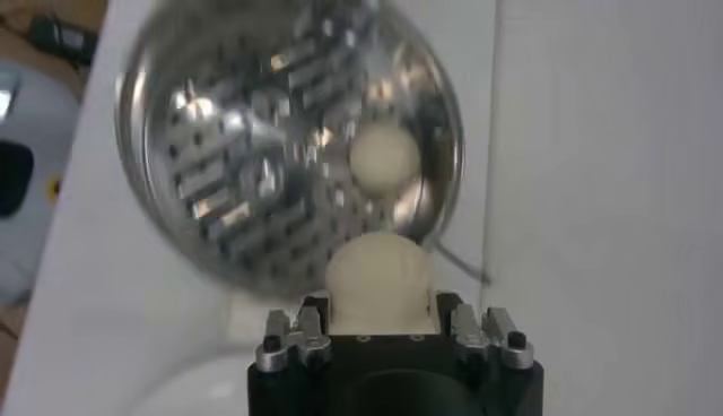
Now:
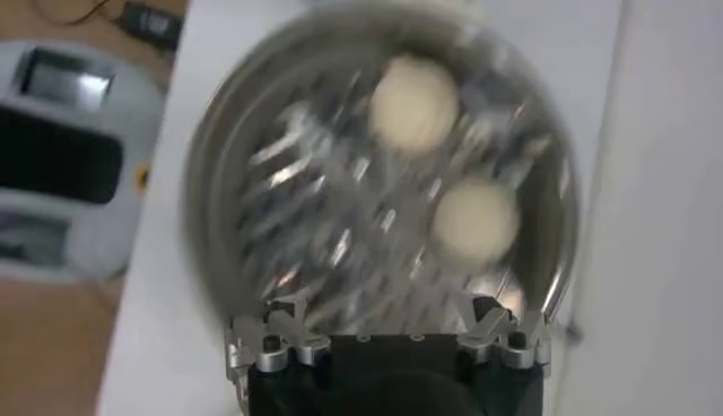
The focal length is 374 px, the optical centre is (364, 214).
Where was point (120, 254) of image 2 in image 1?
[26, 272]
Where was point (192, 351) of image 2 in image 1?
[121, 312]
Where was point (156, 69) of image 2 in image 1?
[70, 83]
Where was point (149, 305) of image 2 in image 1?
[73, 268]
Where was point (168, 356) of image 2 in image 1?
[94, 320]
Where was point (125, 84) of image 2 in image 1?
[35, 93]
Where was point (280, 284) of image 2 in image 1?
[213, 206]
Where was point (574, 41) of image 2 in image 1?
[459, 37]
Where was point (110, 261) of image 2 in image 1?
[14, 279]
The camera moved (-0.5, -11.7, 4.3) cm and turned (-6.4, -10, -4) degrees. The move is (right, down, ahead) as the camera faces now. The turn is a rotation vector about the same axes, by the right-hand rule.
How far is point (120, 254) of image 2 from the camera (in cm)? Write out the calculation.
In image 1: (26, 272)
Lens distortion: small
With the camera's turn undone = (26, 272) rotated by (6.4, 10, 4) degrees = (130, 207)
Parallax in y = 207 - 254 = -47 px
Pixels from centre = 207 - 214 = -7 px
Depth = (focal length * move down - pixels from centre * move ahead) / parallax = (374 * (-11.7) - (-7) * 4.3) / (-47) = (-4375.8 - (-30.1)) / (-47) = -4345.7 / (-47) = 92.5 cm
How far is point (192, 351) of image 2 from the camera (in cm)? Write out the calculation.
In image 1: (121, 312)
Lens distortion: small
With the camera's turn undone = (121, 312) rotated by (6.4, 10, 4) degrees = (205, 249)
Parallax in y = 249 - 351 = -102 px
Pixels from centre = 249 - 214 = 35 px
Depth = (focal length * move down - pixels from centre * move ahead) / parallax = (374 * (-11.7) - 35 * 4.3) / (-102) = (-4375.8 - 150.5) / (-102) = -4526.3 / (-102) = 44.4 cm
